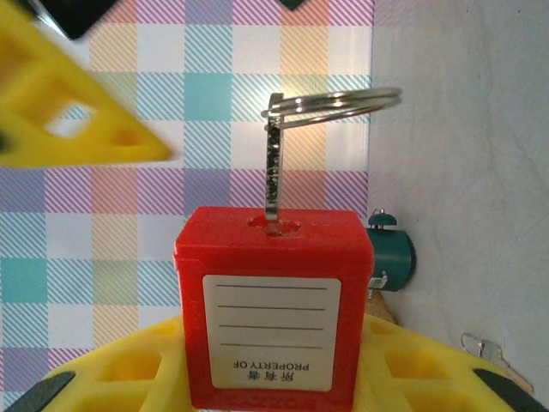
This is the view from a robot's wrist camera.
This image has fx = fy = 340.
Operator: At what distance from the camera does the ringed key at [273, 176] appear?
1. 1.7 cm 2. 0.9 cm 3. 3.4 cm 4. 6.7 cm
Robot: 4. 6.7 cm
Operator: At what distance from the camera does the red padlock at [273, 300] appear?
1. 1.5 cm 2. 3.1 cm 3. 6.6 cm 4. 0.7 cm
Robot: 3. 6.6 cm
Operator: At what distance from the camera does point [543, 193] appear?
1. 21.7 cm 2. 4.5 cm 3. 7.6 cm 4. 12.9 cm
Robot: 1. 21.7 cm
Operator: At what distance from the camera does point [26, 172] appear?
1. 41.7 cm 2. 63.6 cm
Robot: 2. 63.6 cm
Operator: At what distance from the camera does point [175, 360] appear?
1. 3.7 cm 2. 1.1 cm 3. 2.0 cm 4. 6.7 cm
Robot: 4. 6.7 cm
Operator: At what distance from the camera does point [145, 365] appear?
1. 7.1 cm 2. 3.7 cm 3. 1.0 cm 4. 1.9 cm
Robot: 1. 7.1 cm
